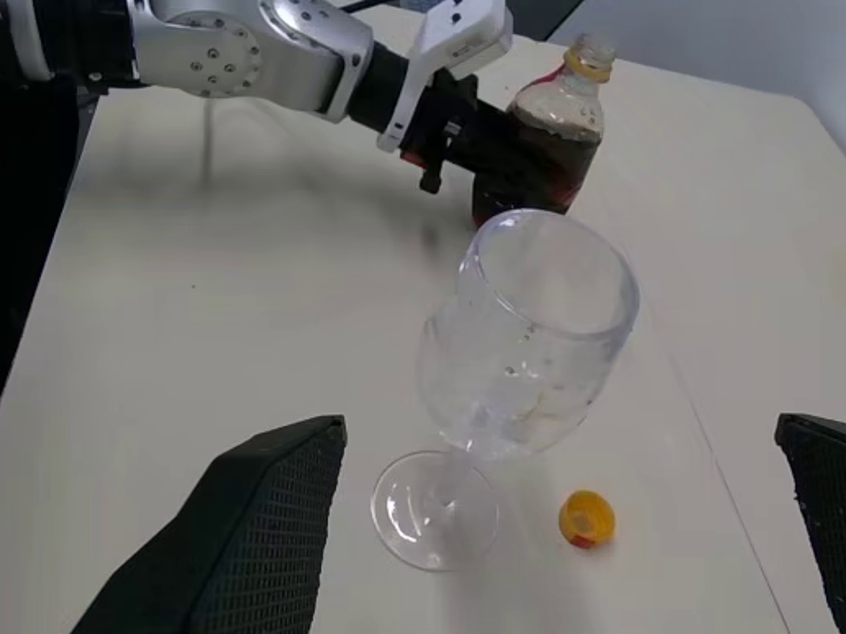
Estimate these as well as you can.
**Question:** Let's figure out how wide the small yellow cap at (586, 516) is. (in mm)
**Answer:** 32

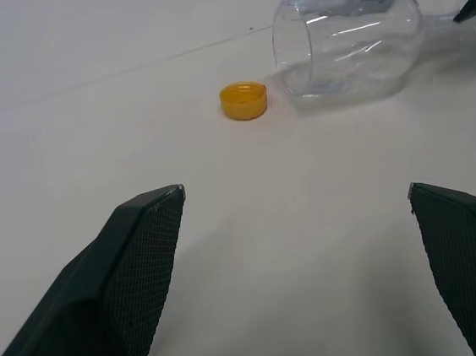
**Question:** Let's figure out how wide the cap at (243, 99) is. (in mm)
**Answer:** 29

